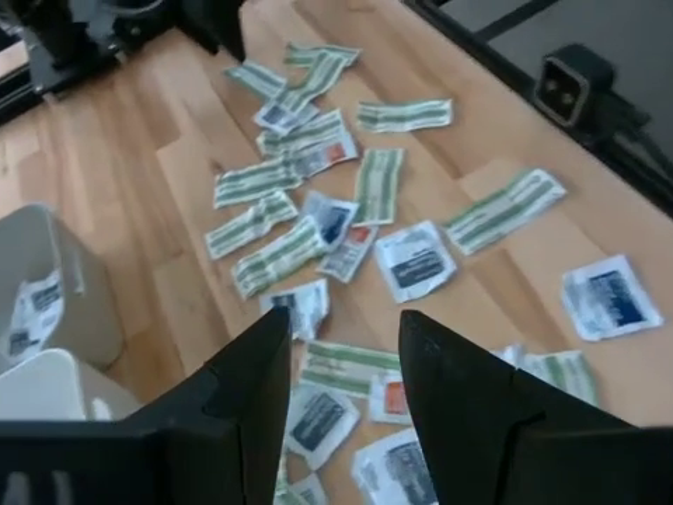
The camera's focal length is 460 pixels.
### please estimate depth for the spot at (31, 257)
393 millimetres

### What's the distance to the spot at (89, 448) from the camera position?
32 millimetres

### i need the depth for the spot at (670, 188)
331 millimetres

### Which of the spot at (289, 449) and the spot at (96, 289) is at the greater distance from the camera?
the spot at (96, 289)

